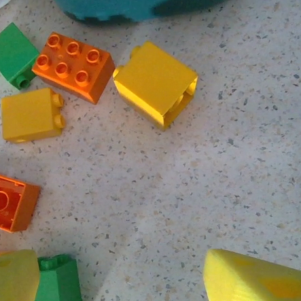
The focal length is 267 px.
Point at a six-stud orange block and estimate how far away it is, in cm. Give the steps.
Pixel: (73, 66)
Edge pixels: (42, 50), (108, 82)
Apparent span = sqrt((108 - 42)^2 + (82 - 50)^2) = 73 px
Actual span ≈ 5.1 cm
Distance = focal length * actual span / apparent span = 267 * 5.1 / 73 = 18.7 cm
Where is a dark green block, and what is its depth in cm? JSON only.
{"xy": [59, 291], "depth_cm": 14.6}
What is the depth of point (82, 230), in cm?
17.9
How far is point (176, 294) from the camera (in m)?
0.162
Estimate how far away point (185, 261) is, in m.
0.163
